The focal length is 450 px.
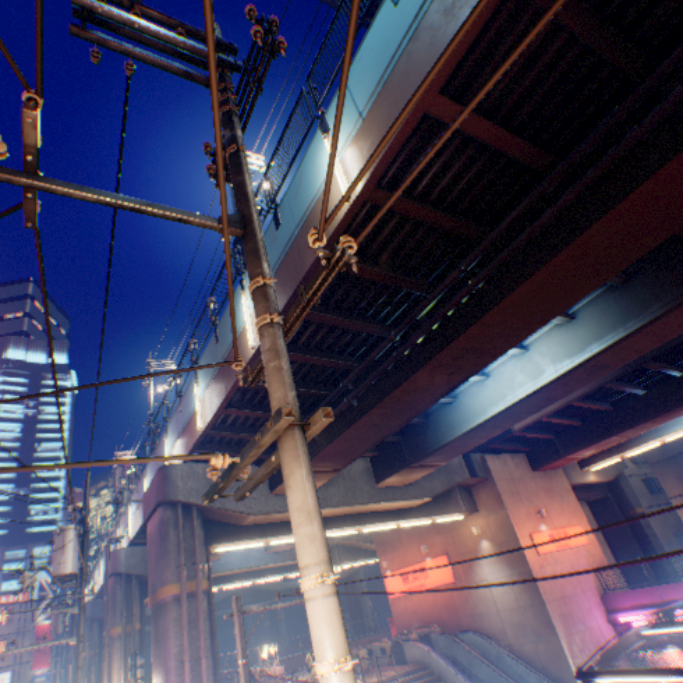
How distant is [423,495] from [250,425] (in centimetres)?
1033

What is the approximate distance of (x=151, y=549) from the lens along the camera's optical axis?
664 inches

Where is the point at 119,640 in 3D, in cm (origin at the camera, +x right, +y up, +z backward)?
(-1260, -1697, -2368)

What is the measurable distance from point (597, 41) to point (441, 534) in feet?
85.5

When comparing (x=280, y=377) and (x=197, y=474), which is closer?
(x=280, y=377)

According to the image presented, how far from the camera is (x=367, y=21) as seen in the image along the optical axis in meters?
20.3

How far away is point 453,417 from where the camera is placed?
57.0ft

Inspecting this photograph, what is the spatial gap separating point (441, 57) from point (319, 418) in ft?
6.95

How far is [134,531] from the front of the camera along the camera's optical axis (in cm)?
2463

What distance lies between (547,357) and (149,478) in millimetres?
19063

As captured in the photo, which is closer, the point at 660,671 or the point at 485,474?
the point at 660,671

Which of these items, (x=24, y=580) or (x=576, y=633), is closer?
(x=24, y=580)

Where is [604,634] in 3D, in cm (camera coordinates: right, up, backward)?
(1296, -1461, -2214)

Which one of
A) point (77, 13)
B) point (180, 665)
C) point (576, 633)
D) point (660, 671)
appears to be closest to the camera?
point (77, 13)

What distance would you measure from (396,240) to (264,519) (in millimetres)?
13346

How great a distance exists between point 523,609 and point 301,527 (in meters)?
24.9

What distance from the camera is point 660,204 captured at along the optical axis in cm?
817

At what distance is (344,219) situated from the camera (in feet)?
28.4

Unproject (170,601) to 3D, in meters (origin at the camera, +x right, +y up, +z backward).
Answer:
(-5.85, -8.91, -14.47)

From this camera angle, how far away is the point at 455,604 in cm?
2568

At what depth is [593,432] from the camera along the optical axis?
78.8ft

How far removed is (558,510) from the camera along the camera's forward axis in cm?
2577

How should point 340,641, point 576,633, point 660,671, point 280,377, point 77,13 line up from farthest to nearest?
point 576,633 > point 660,671 > point 77,13 > point 280,377 > point 340,641
